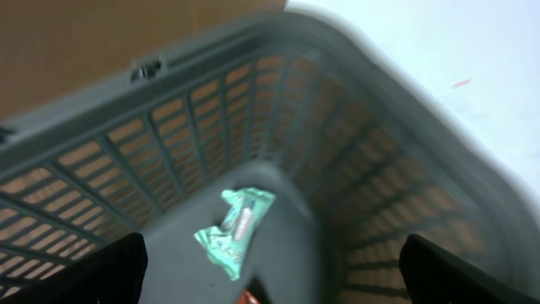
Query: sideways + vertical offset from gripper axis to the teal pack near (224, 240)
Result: Shift 6.2 cm left and 18.5 cm down.
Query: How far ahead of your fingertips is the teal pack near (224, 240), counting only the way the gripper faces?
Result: Around 19.7 cm to go.
